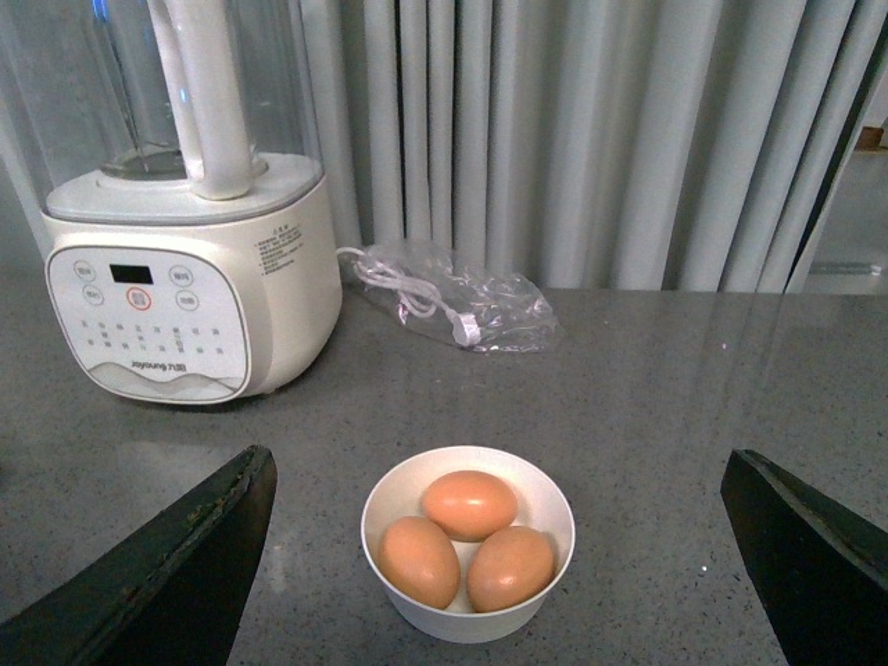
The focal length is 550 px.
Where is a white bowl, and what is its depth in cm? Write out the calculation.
Position in the image: (544, 509)
Edge pixels: (404, 617), (523, 459)
Apparent size = √((523 - 404)² + (617 - 459)²) = 198 px
Physical size ≈ 11.6 cm
Distance from the camera = focal length · physical size / apparent size = 550 · 11.6 / 198 = 32.2 cm
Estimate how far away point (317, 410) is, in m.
0.466
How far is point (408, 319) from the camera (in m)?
0.586
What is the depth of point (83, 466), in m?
0.410
